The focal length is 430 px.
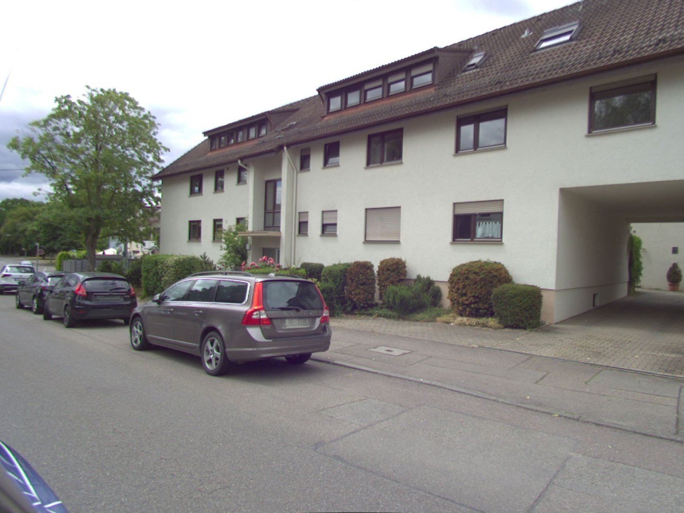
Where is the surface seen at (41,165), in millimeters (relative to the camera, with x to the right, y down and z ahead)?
(-19148, -5627, 27844)

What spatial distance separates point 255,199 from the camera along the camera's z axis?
20.4 m

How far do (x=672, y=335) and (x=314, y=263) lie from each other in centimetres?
1211

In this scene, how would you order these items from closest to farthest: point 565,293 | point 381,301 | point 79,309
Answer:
point 79,309 < point 565,293 < point 381,301

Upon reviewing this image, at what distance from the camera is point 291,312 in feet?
21.2

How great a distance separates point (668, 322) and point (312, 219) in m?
12.7

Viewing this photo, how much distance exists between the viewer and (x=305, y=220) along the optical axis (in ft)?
60.4

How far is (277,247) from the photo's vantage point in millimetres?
19650

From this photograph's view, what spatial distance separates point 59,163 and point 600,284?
30308 millimetres

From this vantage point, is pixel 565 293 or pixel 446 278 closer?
pixel 565 293

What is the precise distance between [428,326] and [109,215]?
2287cm

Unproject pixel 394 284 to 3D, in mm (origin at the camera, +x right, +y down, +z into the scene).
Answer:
(1721, 904, 13876)

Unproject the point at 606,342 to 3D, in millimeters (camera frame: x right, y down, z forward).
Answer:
(5750, 1816, 9066)

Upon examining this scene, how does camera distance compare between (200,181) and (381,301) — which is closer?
(381,301)

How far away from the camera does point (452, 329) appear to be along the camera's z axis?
11.2 meters

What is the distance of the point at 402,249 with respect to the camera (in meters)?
14.8

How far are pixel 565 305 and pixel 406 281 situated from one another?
4.84 metres

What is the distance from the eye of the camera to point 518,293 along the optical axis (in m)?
10.4

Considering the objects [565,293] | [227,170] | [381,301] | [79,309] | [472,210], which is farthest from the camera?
[227,170]

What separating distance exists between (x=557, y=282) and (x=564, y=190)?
8.06 ft

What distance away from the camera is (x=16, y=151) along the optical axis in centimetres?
2664

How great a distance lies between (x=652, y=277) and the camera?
22.5 meters
